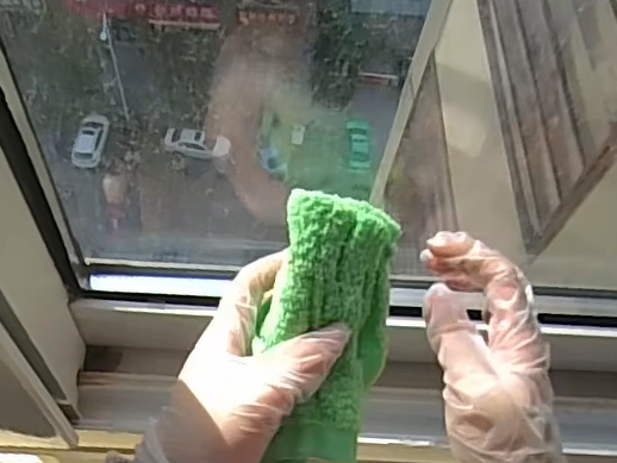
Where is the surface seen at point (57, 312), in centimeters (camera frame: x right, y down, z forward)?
(-15.5, 5.0, 41.4)

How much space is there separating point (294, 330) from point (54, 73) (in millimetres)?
163

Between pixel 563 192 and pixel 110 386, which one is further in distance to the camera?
pixel 563 192

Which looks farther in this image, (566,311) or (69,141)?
(566,311)

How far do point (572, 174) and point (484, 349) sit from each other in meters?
1.49

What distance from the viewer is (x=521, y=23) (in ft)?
6.75

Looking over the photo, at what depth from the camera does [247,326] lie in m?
0.34

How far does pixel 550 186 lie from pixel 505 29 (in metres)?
0.61

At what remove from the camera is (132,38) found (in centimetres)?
28.5

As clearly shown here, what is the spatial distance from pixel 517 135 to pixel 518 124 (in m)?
0.03

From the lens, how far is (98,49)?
29.0 centimetres

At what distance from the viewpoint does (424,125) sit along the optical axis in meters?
2.85

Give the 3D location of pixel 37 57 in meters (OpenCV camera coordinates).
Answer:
(-0.118, -0.076, 0.291)

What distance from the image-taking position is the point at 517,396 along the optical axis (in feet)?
1.08

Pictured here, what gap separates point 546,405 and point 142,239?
0.24 metres

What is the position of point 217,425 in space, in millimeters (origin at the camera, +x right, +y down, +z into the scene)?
(-40, 86, 300)

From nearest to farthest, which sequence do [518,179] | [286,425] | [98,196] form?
[286,425], [98,196], [518,179]

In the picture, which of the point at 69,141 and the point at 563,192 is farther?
the point at 563,192

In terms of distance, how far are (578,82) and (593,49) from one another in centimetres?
9.3

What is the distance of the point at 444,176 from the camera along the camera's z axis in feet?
8.57

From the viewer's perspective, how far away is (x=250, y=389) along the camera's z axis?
12.33 inches

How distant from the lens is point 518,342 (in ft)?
1.12

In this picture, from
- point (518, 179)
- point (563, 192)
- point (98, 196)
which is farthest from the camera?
point (518, 179)
